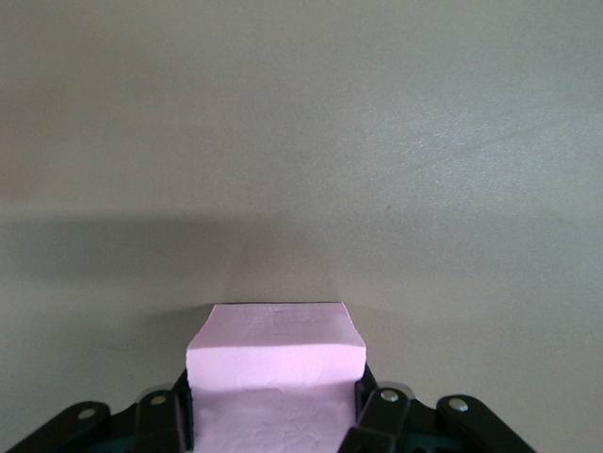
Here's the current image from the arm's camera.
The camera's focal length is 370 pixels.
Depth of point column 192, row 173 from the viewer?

I'd estimate 7.0 inches.

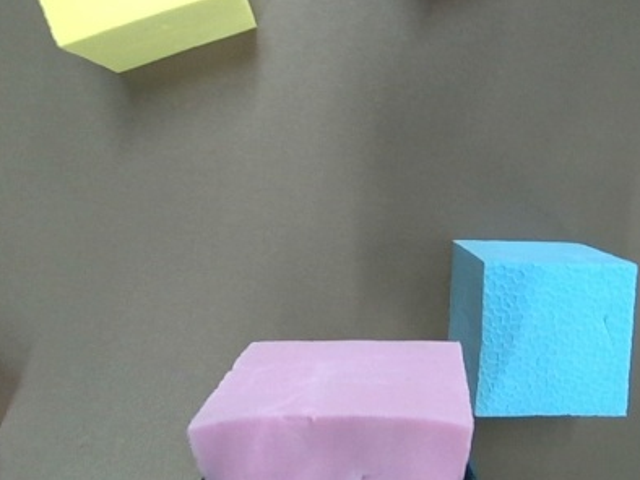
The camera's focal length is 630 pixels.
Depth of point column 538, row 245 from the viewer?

I'd estimate 10.5 inches.

